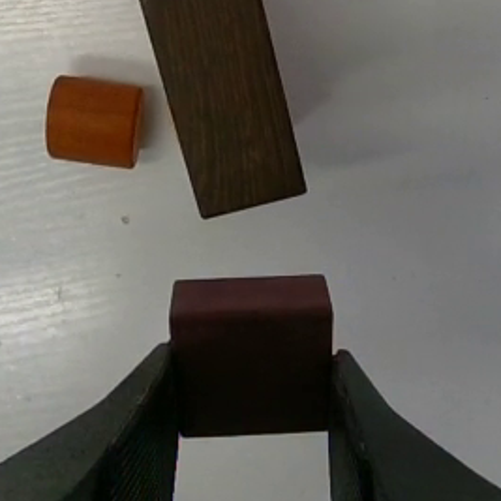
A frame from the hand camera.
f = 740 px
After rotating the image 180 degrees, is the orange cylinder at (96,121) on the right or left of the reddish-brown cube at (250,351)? right
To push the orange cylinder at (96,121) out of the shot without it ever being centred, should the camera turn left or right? right
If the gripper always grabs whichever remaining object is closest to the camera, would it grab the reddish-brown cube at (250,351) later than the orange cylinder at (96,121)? no
